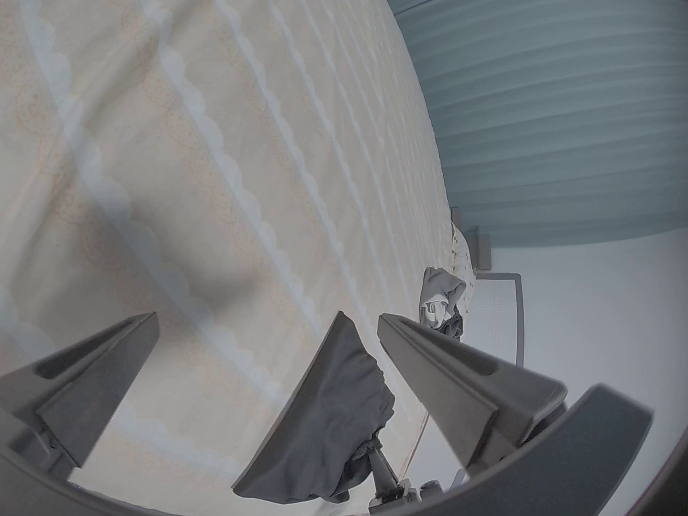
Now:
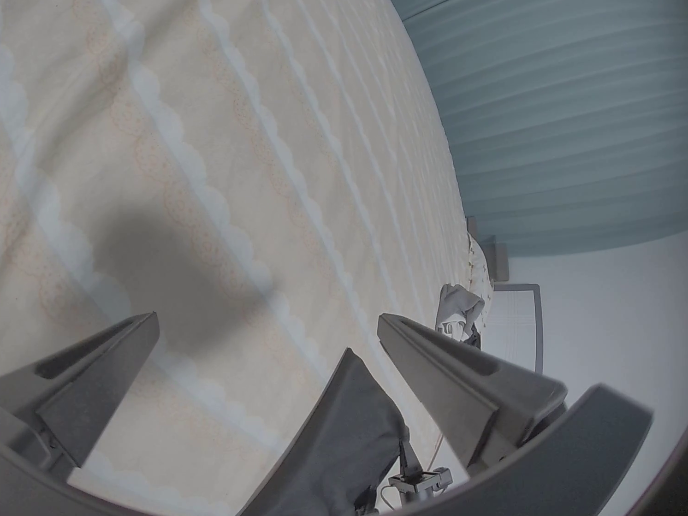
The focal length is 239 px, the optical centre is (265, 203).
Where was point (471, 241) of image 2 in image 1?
[454, 230]
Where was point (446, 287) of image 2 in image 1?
[429, 269]
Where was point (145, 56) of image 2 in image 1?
[172, 39]
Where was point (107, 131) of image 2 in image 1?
[142, 101]
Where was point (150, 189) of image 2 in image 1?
[178, 153]
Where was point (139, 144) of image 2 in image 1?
[169, 115]
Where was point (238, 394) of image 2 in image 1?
[248, 343]
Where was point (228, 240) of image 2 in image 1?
[241, 201]
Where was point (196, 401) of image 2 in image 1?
[213, 347]
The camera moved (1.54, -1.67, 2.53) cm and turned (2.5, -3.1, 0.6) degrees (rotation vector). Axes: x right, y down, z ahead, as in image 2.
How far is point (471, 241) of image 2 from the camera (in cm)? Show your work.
Same point in image 1: (454, 230)
Lens distortion: too large to triangulate
Depth by eye ~ 108.8 cm
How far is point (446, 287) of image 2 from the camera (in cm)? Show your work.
Same point in image 1: (429, 269)
Lens distortion: too large to triangulate
Depth by eye ~ 54.7 cm
